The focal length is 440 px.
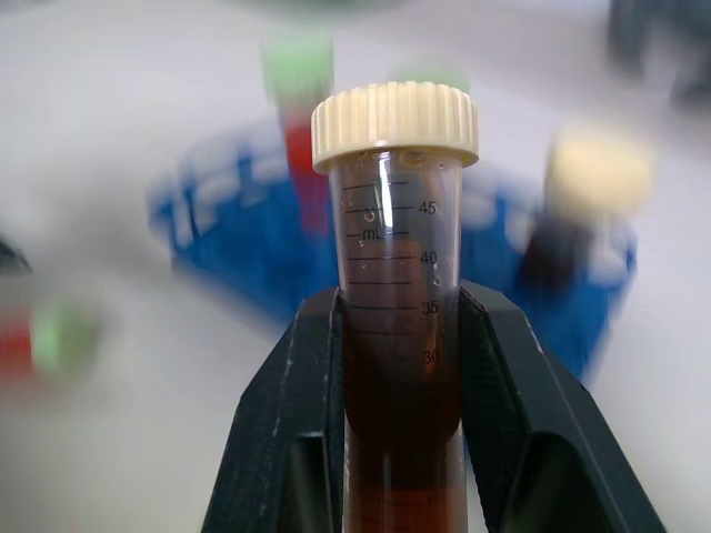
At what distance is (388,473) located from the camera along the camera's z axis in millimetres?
84

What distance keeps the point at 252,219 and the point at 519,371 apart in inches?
8.35

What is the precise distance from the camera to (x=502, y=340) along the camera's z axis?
70 mm

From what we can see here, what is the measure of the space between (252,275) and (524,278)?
138mm

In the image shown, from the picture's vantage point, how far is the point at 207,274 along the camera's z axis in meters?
0.238

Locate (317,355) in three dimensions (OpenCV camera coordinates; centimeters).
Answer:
(-0.5, 1.4, 6.9)

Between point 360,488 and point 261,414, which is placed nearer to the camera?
point 261,414

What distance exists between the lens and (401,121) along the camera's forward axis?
7.6 cm

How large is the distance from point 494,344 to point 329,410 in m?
0.029

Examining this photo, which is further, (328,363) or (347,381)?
(347,381)

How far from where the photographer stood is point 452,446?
8.7 cm

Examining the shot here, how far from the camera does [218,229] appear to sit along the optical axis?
0.251 m

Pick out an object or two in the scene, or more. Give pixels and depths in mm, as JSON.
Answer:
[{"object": "dark-brown tube", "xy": [393, 289], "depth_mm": 80}]

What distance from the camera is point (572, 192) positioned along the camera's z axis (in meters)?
0.156

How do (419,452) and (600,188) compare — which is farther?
(600,188)

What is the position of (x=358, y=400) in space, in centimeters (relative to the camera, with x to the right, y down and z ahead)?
(0.1, 2.7, 8.6)

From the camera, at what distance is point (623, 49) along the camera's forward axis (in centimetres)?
43.5

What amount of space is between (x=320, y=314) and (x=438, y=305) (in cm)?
2.2
